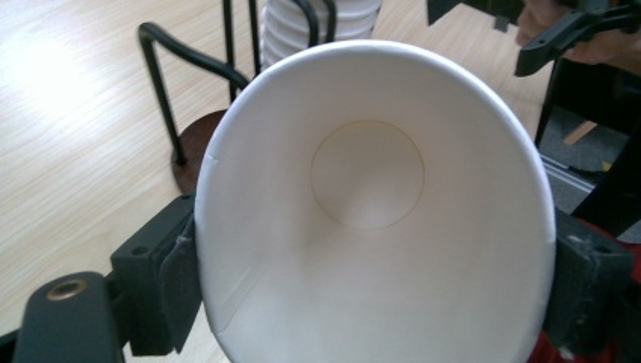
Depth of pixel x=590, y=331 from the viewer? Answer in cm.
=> 5.8 cm
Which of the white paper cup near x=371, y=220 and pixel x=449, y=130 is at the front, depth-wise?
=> pixel x=449, y=130
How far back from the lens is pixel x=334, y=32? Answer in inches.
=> 8.7 in
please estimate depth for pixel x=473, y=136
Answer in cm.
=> 7.8 cm
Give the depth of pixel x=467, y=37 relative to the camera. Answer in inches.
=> 17.9 in
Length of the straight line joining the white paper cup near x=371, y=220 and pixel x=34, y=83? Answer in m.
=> 0.326 m
